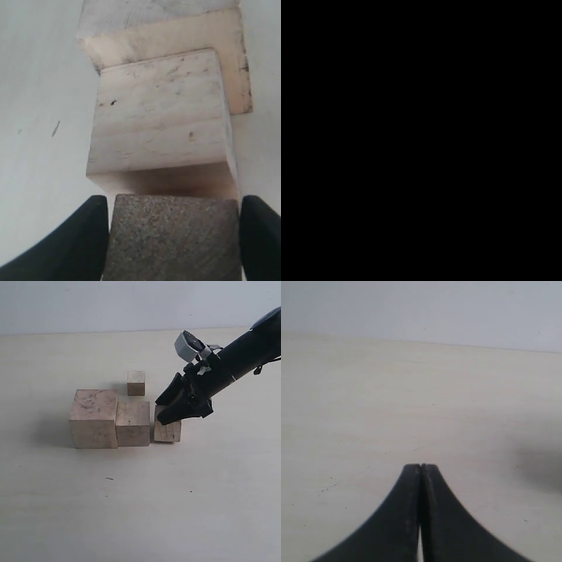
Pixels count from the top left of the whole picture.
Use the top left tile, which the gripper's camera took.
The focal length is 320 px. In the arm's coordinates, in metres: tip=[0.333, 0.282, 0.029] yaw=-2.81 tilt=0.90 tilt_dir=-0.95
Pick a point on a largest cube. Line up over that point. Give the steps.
Largest cube: at (161, 14)
Going straight down, the gripper lands at: (177, 220)
Gap right in the picture ≈ 0.001 m
Gap up in the picture ≈ 0.080 m
Picture right, in the arm's axes = (cos(yaw), sin(yaw)) = (cos(-2.81), sin(-2.81)) = (-0.946, -0.326)
Picture up, in the arm's axes = (-sin(yaw), cos(yaw)) = (0.326, -0.946)
Move = gap right · picture right + gap up · picture up = 0.001 · (-0.946, -0.326) + 0.080 · (0.326, -0.946) = (0.025, -0.076) m
New position = tip + move = (0.333, 0.282) + (0.025, -0.076) = (0.358, 0.206) m
Distance to move = √(0.025² + (-0.076)²) = 0.080 m
Lined up to begin with (within 0.02 m)? 0.080 ≥ 0.02, so no
